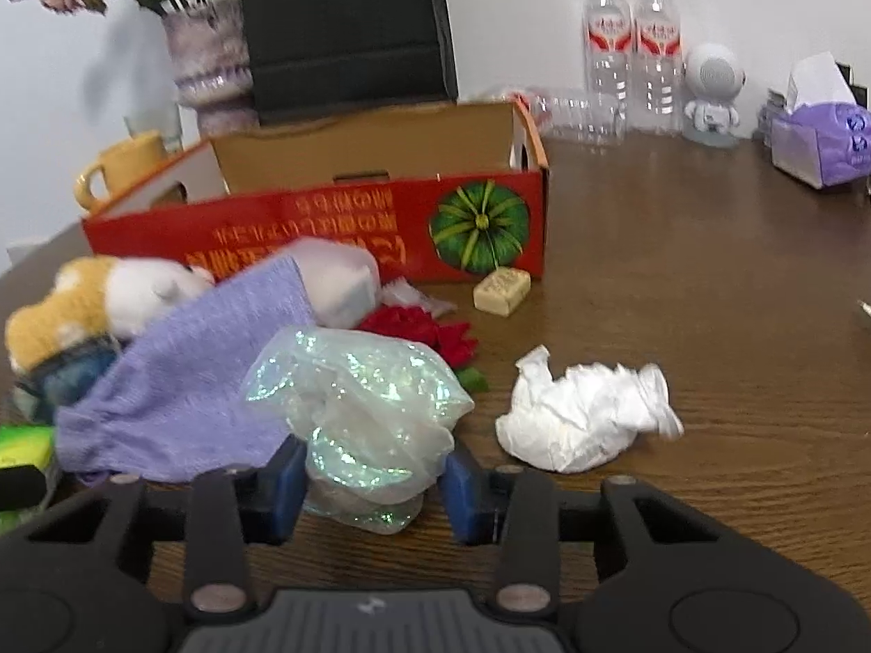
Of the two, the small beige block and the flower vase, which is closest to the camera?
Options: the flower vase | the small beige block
the small beige block
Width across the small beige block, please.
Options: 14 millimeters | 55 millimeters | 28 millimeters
28 millimeters
